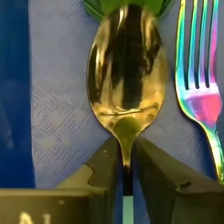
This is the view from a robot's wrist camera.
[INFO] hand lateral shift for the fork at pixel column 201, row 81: right by 40 mm
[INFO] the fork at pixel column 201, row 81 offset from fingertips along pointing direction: 10 mm
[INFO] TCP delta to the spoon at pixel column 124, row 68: left by 2 mm, up by 43 mm and forward by 1 mm
